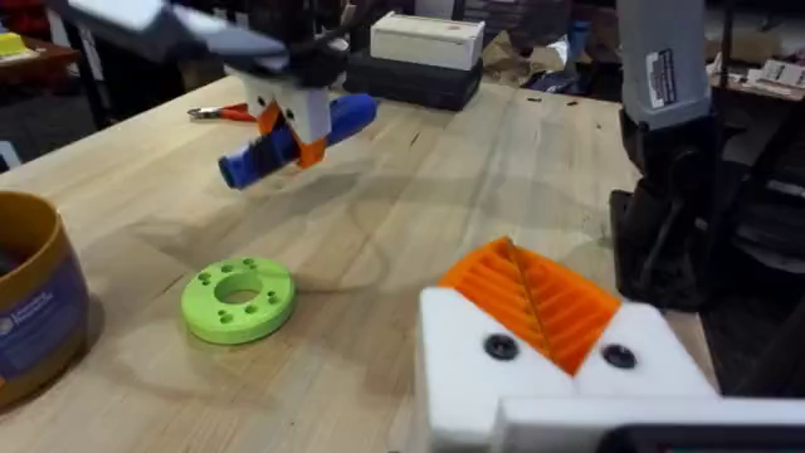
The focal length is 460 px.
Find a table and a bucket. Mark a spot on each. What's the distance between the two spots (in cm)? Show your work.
Table: pixel (415, 189), depth ≈ 56.8 cm
Bucket: pixel (34, 308), depth ≈ 28.3 cm
Gap in the image plane ≈ 26.6 cm
Depth gap = 56.8 − 28.3 = 28.5 cm
Straight-line distance = √(gap in the image plane² + depth gap²) = √(26.6² + 28.5²) = 39.0 cm
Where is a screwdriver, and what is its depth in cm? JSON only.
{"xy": [292, 140], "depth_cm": 45.7}
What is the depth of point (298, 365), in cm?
34.1
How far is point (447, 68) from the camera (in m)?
0.787
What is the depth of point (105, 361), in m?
0.335
